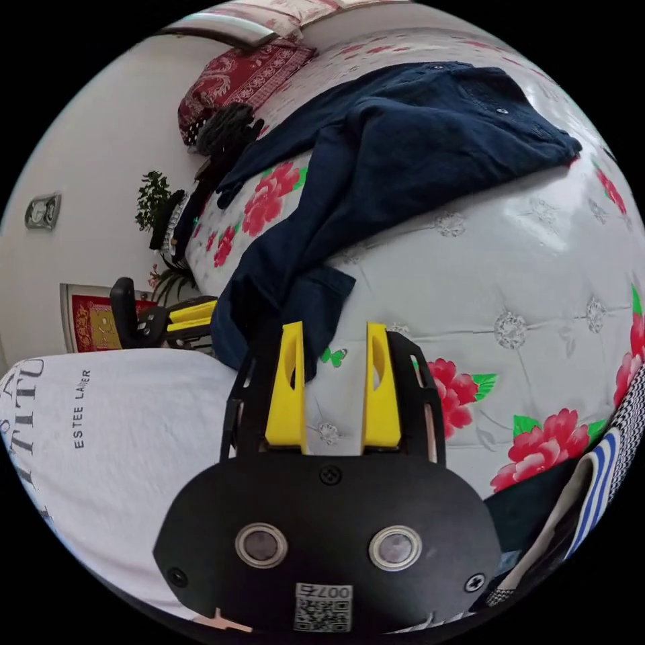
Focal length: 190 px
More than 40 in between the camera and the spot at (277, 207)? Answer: no
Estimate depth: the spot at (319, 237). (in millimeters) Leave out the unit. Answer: 265
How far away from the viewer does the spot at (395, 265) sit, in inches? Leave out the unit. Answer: 9.3
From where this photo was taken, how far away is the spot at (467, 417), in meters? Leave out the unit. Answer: 0.172
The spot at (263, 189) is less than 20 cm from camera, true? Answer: no
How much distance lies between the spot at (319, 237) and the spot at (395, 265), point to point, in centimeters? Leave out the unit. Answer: 11.9
